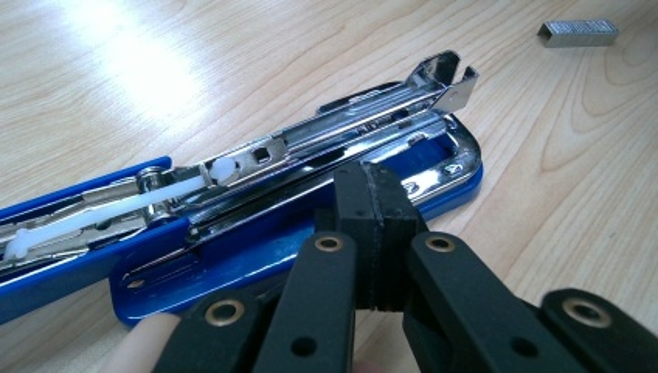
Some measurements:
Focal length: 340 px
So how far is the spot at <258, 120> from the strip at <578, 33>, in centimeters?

Estimated: 17 centimeters.

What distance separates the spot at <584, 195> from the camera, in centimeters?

The camera is 13 centimeters from the spot at <584, 195>.

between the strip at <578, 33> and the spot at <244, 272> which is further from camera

Farther: the strip at <578, 33>

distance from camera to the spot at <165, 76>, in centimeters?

Looks like 17 centimeters.

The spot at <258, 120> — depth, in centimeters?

15 centimeters from the camera.

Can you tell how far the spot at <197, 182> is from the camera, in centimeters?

The depth is 9 centimeters.

